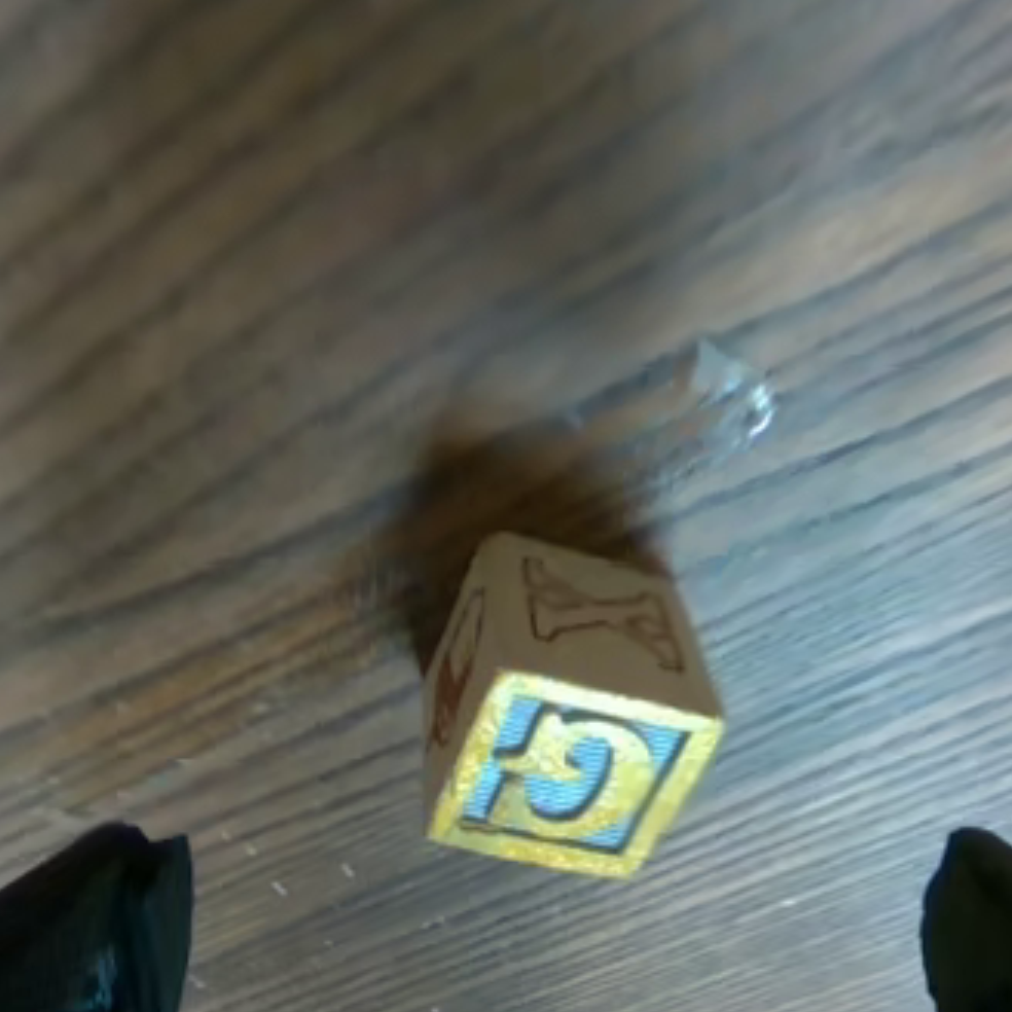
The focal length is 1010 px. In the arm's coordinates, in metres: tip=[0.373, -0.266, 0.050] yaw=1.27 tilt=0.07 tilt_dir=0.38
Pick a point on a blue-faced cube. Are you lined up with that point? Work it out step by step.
Blue-faced cube: at (569, 695)
Where the gripper would land: (506, 722)
Gap right in the image ≈ 0.007 m
Gap up in the image ≈ 0.003 m
Image right, in the arm's axes = (cos(yaw), sin(yaw)) = (cos(1.27), sin(1.27)) = (0.296, 0.955)
Image up, in the arm's axes = (-sin(yaw), cos(yaw)) = (-0.955, 0.296)
Move = gap right × image right + gap up × image up = 0.007 × (0.296, 0.955) + 0.003 × (-0.955, 0.296) = (-0.001, 0.008) m
Target = tip + move = (0.373, -0.266) + (-0.001, 0.008) = (0.372, -0.258) m
Distance to move = √((-0.001)² + 0.008²) = 0.008 m
Lined up (within 0.02 m)? 0.008 < 0.02, so yes
